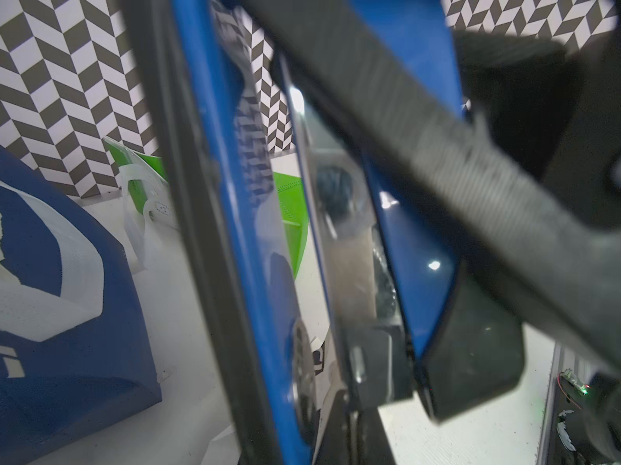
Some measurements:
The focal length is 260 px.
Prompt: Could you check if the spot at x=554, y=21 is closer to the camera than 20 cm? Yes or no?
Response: No

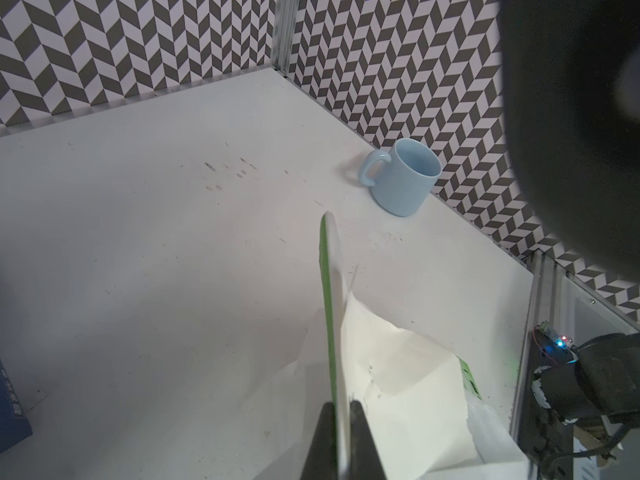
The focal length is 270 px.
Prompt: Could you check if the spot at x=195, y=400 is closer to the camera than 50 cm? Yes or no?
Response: Yes

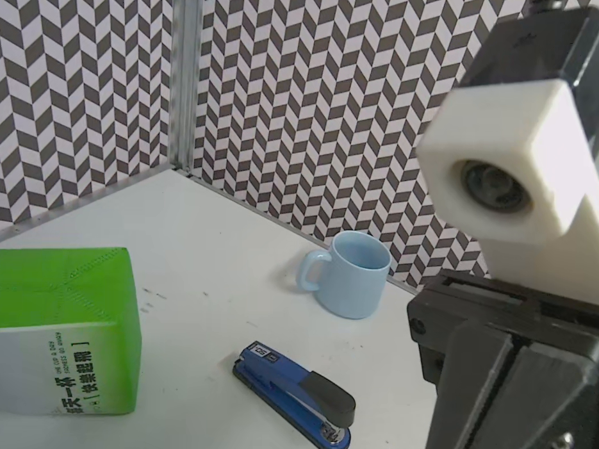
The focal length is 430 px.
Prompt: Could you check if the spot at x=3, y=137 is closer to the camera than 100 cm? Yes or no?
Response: Yes

